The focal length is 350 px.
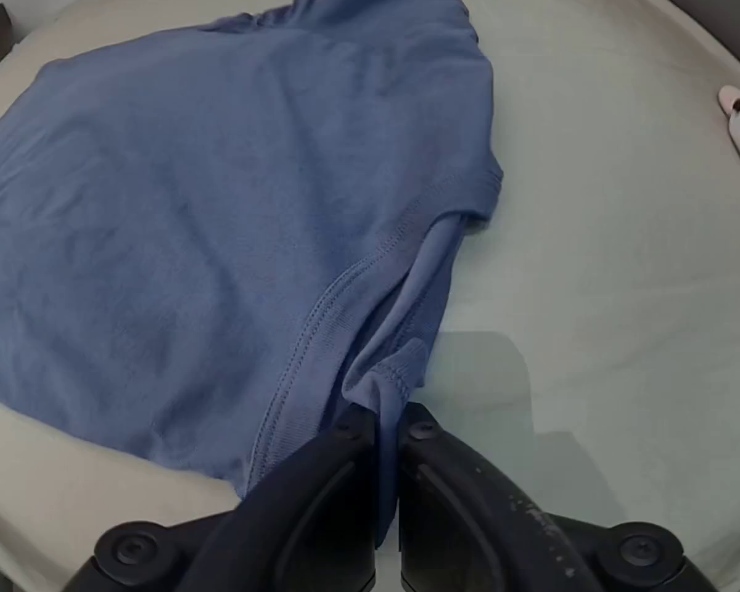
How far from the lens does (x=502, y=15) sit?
0.723ft

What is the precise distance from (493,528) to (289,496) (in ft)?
0.135

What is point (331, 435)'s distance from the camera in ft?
0.299

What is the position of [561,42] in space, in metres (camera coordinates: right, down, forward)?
(0.154, -0.202, 0.203)

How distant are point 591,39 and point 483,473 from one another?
13.34 inches

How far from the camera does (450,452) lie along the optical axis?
8.2 cm

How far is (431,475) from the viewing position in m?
0.076

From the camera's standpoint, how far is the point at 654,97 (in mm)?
178

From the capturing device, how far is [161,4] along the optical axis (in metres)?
0.303

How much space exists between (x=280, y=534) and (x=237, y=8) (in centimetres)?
40.3

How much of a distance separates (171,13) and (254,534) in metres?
0.483

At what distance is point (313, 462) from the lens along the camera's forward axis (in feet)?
0.260

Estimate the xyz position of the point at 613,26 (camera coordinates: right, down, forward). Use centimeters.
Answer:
(23.9, -25.9, 21.5)

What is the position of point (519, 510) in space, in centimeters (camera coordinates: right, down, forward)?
(2.9, 4.4, 5.8)

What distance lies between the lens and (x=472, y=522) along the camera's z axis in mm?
59

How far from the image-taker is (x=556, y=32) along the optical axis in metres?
0.209
